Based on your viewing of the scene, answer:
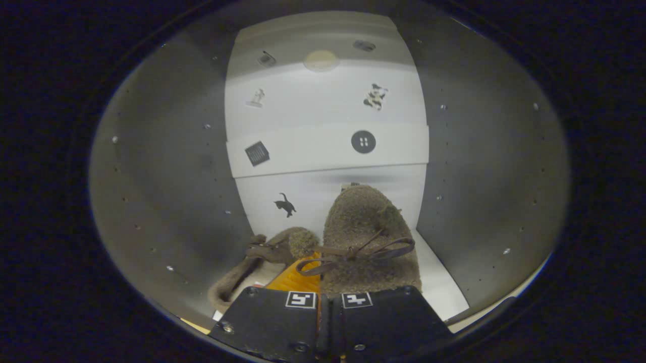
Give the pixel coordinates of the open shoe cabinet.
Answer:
(166,201)

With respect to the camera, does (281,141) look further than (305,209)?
No

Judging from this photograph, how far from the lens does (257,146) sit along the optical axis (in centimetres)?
25.6

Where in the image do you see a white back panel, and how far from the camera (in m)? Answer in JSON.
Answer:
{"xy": [328, 151], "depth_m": 0.255}

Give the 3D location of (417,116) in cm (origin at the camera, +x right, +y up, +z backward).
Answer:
(15.1, 13.9, -22.6)

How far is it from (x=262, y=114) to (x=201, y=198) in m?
0.183

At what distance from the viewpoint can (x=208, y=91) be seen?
0.576ft

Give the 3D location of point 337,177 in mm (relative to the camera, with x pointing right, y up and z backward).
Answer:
(15, 21, -272)

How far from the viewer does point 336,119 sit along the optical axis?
23.8 cm

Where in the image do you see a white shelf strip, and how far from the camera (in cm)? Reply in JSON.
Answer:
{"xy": [303, 151], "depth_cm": 25.6}

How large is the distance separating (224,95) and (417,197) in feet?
1.434

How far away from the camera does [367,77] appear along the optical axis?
0.210m

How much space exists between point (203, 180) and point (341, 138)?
22.9 cm

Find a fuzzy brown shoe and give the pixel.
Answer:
[371, 237]

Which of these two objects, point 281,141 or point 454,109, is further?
point 281,141

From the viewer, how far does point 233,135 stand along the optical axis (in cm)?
25.0

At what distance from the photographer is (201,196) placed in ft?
0.627

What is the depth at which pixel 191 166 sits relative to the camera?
0.564ft

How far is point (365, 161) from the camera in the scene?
0.847ft

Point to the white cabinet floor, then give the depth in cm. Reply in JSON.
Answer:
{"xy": [439, 282], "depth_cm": 17.4}

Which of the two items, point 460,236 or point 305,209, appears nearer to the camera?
point 460,236

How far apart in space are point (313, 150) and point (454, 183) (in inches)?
8.83
